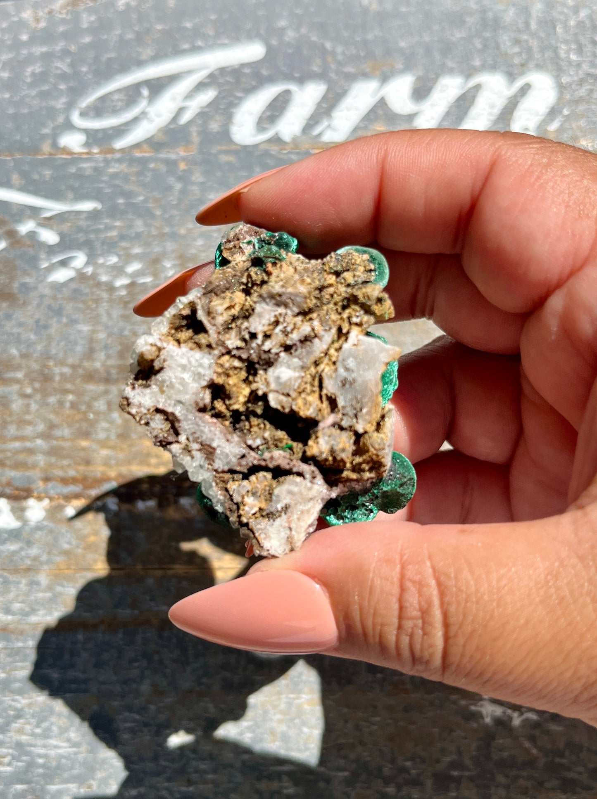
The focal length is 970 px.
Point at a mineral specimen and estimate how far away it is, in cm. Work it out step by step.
Pixel: (277, 389)
Opposite edges: (248, 226), (303, 540)
Size in pixels = √((303 − 248)² + (540 − 226)²) = 319 px
Actual size ≈ 4.5 cm
Distance = focal length × actual size ÷ size in pixels = 970 × 4.5 ÷ 319 = 13.7 cm
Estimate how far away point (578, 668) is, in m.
0.128
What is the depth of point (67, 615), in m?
0.189
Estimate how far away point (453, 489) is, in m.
0.182
